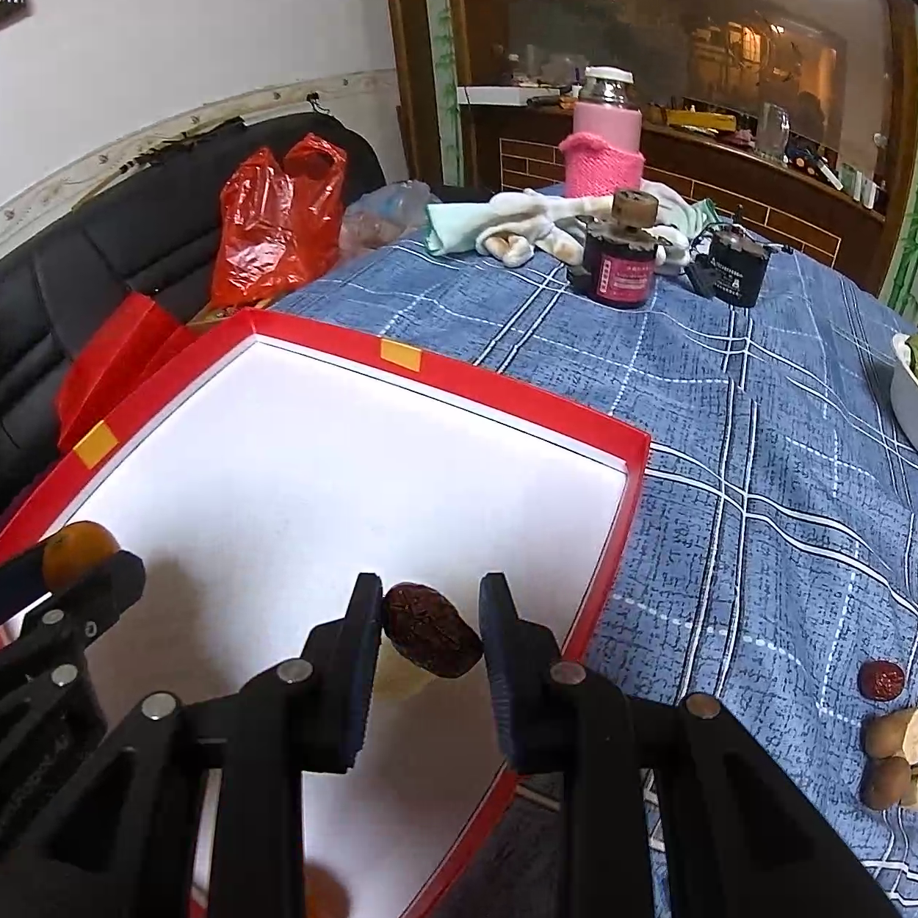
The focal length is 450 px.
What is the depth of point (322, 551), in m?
0.185
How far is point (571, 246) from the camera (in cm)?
34.0
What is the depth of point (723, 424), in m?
0.215
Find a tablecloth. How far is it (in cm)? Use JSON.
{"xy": [764, 445], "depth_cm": 20.1}
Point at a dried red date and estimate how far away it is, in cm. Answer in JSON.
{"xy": [432, 640], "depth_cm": 10.8}
